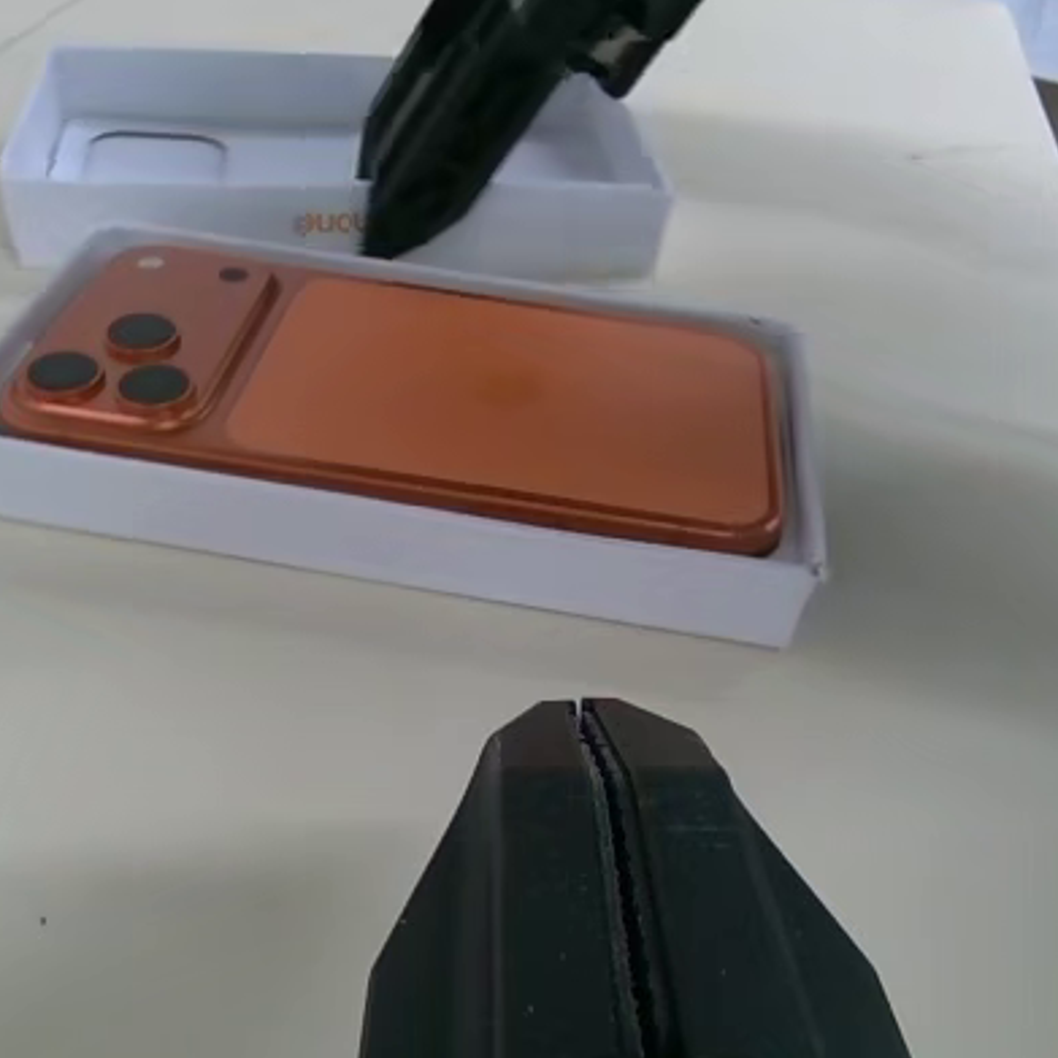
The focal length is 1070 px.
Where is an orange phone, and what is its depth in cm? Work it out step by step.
Position in the image: (474, 404)
Edges: (37, 337), (781, 448)
Size in the image = √((781 - 37)² + (448 - 337)²) = 752 px
Actual size ≈ 15.5 cm
Depth = focal length · actual size / size in the image = 1070 · 15.5 / 752 = 22.1 cm
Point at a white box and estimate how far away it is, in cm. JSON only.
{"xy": [704, 593], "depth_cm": 20.4}
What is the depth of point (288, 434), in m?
0.205
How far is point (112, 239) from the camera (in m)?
0.258
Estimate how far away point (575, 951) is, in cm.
6.3
